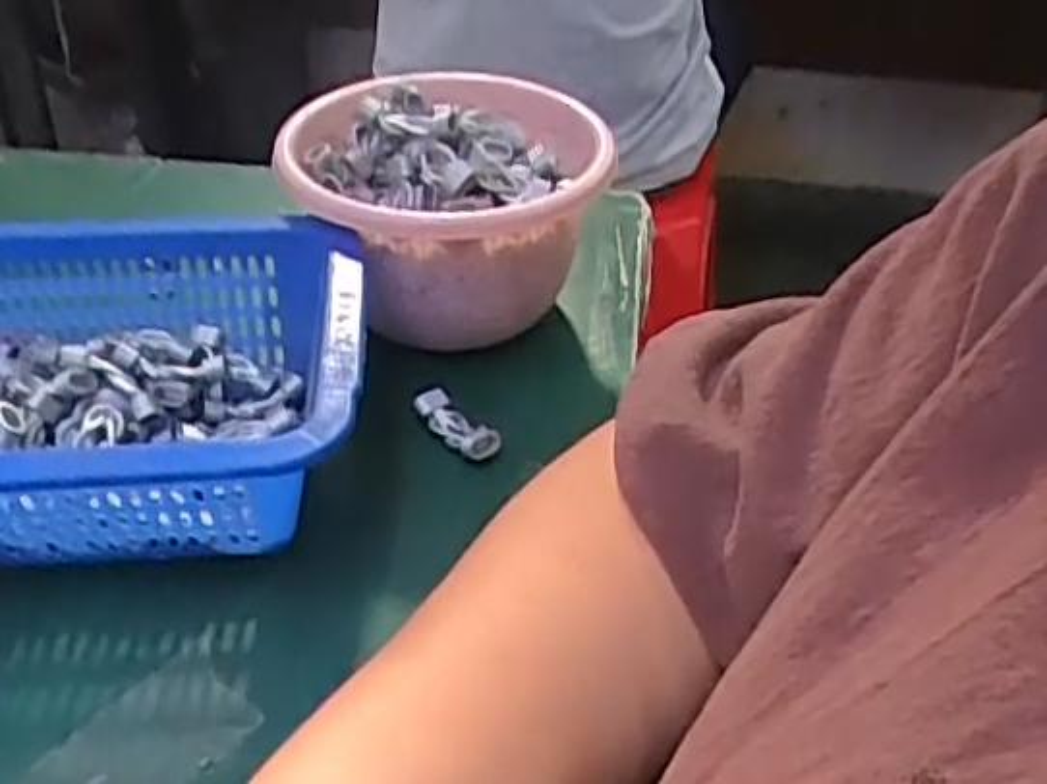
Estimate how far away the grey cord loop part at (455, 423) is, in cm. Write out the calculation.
Edge pixels: (416, 395), (494, 456)
Actual span ≈ 4.2 cm
Span in the image = √((494 - 416)² + (456 - 395)²) = 99 px
Focal length ≈ 1110 px
Depth = focal length · actual span / span in the image = 1110 · 4.2 / 99 = 47.1 cm
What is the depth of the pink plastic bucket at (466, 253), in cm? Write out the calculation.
Edge pixels: (273, 165), (616, 165)
Actual span ≈ 16.3 cm
Span in the image = 616 - 273 = 343 px
Depth = focal length · actual span / span in the image = 1110 · 16.3 / 343 = 52.7 cm
